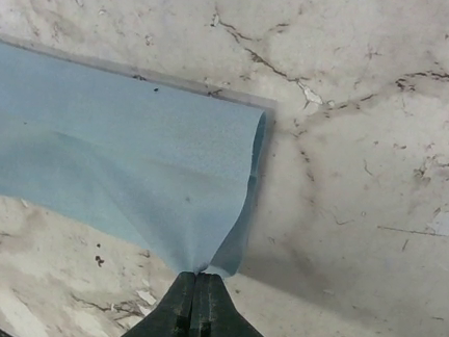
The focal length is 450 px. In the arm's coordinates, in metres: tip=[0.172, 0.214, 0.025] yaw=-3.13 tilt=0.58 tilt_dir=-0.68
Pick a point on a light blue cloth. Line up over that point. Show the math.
Light blue cloth: pixel (126, 151)
Spot straight below the gripper: (219, 258)
Error right in the picture ≈ -0.032 m
Error up in the picture ≈ 0.037 m
Picture right, in the arm's axes = (cos(yaw), sin(yaw)) = (cos(-3.13), sin(-3.13)) = (-1.000, -0.012)
Picture up, in the arm's axes = (-sin(yaw), cos(yaw)) = (0.012, -1.000)
Move = error right × picture right + error up × picture up = -0.032 × (-1.000, -0.012) + 0.037 × (0.012, -1.000) = (0.032, -0.037) m
Goal = tip + move = (0.172, 0.214) + (0.032, -0.037) = (0.204, 0.177) m
Length of the move = √(0.032² + (-0.037)²) = 0.049 m
Lined up before the move (within 0.02 m)? 0.049 ≥ 0.02, so no
